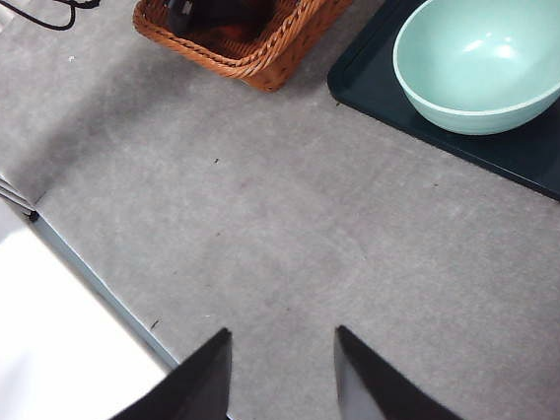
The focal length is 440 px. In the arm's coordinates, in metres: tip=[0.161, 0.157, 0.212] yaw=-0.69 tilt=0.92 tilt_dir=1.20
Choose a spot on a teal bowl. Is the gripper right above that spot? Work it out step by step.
Teal bowl: at (482, 66)
Where the gripper would land: (396, 416)
Error right in the picture ~ 0.097 m
Error up in the picture ~ 0.252 m
Picture right, in the arm's axes = (cos(yaw), sin(yaw)) = (cos(-0.69), sin(-0.69)) = (0.771, -0.637)
Picture up, in the arm's axes = (-sin(yaw), cos(yaw)) = (0.637, 0.771)
Move = error right * picture right + error up * picture up = 0.097 * (0.771, -0.637) + 0.252 * (0.637, 0.771) = (0.235, 0.133) m
Goal = tip + move = (0.161, 0.157) + (0.235, 0.133) = (0.396, 0.290) m
Distance to move = sqrt(0.235**2 + 0.133**2) = 0.270 m
Lined up (within 0.02 m)? 0.270 >= 0.02, so no
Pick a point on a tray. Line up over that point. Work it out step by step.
Tray: at (541, 155)
Where the gripper would land: (396, 416)
Error right in the picture ~ 0.119 m
Error up in the picture ~ 0.166 m
Picture right, in the arm's axes = (cos(yaw), sin(yaw)) = (cos(-0.69), sin(-0.69)) = (0.771, -0.637)
Picture up, in the arm's axes = (-sin(yaw), cos(yaw)) = (0.637, 0.771)
Move = error right * picture right + error up * picture up = 0.119 * (0.771, -0.637) + 0.166 * (0.637, 0.771) = (0.197, 0.052) m
Goal = tip + move = (0.161, 0.157) + (0.197, 0.052) = (0.358, 0.209) m
Distance to move = sqrt(0.197**2 + 0.052**2) = 0.204 m
Lined up to begin with (within 0.02 m)? 0.204 >= 0.02, so no
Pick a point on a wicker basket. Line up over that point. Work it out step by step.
Wicker basket: at (265, 61)
Where the gripper would land: (396, 416)
Error right in the picture ~ -0.064 m
Error up in the picture ~ 0.261 m
Picture right, in the arm's axes = (cos(yaw), sin(yaw)) = (cos(-0.69), sin(-0.69)) = (0.771, -0.637)
Picture up, in the arm's axes = (-sin(yaw), cos(yaw)) = (0.637, 0.771)
Move = error right * picture right + error up * picture up = -0.064 * (0.771, -0.637) + 0.261 * (0.637, 0.771) = (0.117, 0.242) m
Goal = tip + move = (0.161, 0.157) + (0.117, 0.242) = (0.278, 0.399) m
Distance to move = sqrt(0.117**2 + 0.242**2) = 0.269 m
Lined up to begin with (within 0.02 m)? 0.269 >= 0.02, so no
